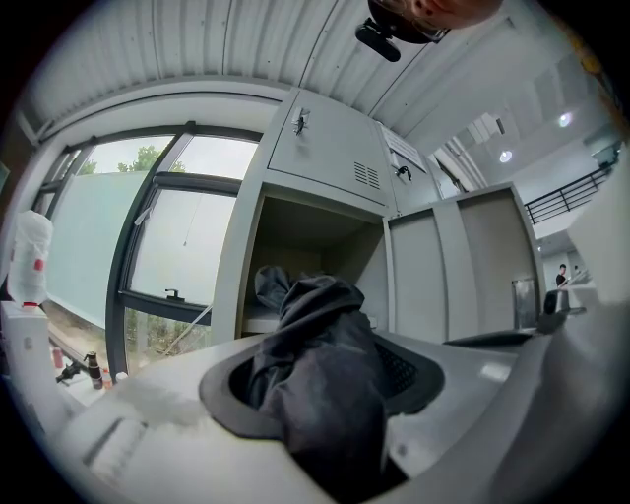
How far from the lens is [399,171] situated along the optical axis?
34.4 centimetres

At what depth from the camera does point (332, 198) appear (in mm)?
252

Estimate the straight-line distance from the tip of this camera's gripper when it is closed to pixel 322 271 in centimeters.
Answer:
50.5

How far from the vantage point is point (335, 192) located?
0.26 meters

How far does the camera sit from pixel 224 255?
17.0 centimetres

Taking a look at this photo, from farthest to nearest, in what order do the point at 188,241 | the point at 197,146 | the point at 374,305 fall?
the point at 197,146
the point at 188,241
the point at 374,305

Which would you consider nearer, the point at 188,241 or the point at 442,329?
the point at 442,329

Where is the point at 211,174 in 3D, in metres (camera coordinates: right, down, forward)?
(-0.758, -0.568, 0.855)

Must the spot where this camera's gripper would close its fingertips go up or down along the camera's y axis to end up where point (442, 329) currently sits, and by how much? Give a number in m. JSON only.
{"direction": "down", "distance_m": 0.061}

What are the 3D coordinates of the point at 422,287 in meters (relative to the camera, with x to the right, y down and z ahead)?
(0.176, 0.057, 0.215)

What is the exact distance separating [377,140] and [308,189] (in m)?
0.34

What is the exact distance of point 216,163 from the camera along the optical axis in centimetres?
89.0

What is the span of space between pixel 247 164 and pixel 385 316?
4.145 ft

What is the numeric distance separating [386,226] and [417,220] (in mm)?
61

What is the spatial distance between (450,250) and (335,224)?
25.7 cm

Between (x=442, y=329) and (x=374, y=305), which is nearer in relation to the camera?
(x=442, y=329)

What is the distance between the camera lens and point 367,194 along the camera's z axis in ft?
0.94

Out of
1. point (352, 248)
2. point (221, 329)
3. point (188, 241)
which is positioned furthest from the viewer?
point (188, 241)

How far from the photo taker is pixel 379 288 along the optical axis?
0.978 feet

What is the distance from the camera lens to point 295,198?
24.7cm

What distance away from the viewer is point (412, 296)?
22.5 centimetres

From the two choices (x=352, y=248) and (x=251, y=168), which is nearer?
(x=251, y=168)

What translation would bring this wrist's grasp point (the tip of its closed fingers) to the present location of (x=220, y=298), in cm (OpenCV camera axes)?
(-12.4, 0.0, 4.7)

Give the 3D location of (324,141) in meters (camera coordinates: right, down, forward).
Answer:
(0.016, -0.252, 0.285)

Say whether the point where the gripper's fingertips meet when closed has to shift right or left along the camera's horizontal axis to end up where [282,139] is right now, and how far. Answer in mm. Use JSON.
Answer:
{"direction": "left", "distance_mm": 78}

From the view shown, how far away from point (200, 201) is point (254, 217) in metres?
0.91

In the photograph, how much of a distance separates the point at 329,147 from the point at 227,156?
111.8cm
